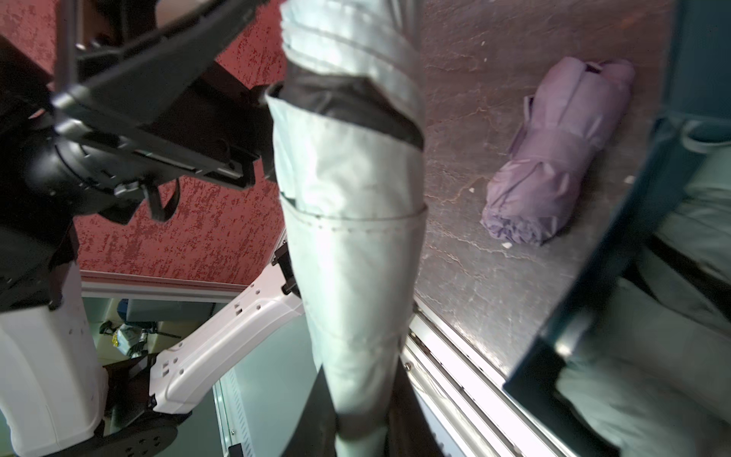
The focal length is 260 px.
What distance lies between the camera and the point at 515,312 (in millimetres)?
272

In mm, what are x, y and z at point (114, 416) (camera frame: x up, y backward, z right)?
(-192, -273, -263)

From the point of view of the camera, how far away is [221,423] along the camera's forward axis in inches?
25.29

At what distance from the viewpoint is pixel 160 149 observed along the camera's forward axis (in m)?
0.12

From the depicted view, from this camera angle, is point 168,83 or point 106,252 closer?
point 168,83

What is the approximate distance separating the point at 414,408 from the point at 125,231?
61.0 centimetres

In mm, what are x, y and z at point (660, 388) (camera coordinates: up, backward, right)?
(-74, -124, 145)

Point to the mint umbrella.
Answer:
(347,238)

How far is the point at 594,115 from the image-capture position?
0.22 metres

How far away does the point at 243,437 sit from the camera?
0.56 m

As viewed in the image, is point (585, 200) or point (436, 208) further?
point (436, 208)

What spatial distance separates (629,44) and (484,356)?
0.33 meters

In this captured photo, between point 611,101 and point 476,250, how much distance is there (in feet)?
0.58

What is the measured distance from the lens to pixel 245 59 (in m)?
0.47

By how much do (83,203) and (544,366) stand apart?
31.9 cm

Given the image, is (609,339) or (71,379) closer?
(609,339)

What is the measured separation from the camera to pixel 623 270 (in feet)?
0.51

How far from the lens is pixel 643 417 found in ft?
0.41
